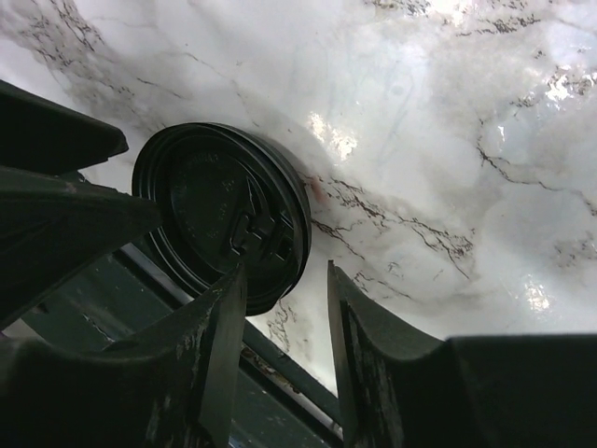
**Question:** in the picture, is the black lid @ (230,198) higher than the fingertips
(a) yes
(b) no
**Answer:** a

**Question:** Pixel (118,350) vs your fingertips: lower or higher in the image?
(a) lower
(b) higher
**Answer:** a

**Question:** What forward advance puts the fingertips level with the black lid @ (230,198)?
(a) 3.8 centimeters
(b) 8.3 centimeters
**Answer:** a

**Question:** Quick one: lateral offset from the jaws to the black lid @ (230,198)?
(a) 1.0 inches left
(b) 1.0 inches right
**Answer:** a

